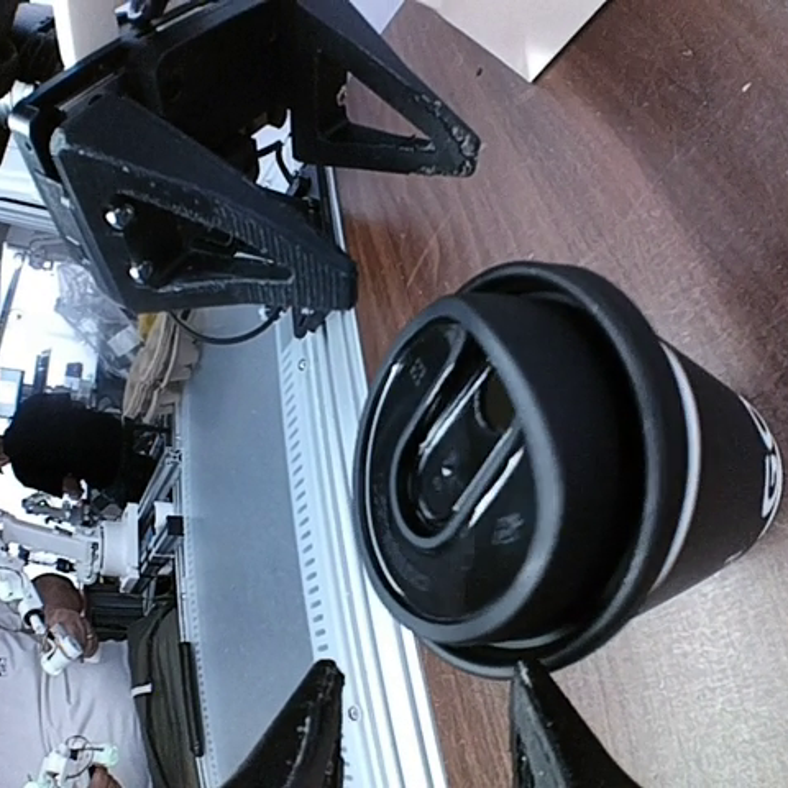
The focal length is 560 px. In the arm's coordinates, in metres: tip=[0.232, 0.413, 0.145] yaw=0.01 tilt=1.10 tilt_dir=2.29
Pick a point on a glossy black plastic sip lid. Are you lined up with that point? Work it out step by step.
Glossy black plastic sip lid: at (531, 578)
Spot straight below the gripper: (483, 677)
Offset right in the picture ~ 0.023 m
Offset up in the picture ~ 0.021 m
Picture right, in the arm's axes = (cos(yaw), sin(yaw)) = (cos(0.01), sin(0.01)) = (1.000, 0.010)
Picture up, in the arm's axes = (-sin(yaw), cos(yaw)) = (-0.010, 1.000)
Move = offset right * picture right + offset up * picture up = 0.023 * (1.000, 0.010) + 0.021 * (-0.010, 1.000) = (0.023, 0.021) m
Goal = tip + move = (0.232, 0.413) + (0.023, 0.021) = (0.255, 0.434) m
Distance to move = sqrt(0.023**2 + 0.021**2) = 0.031 m
Lined up (within 0.02 m)? 0.031 >= 0.02, so no
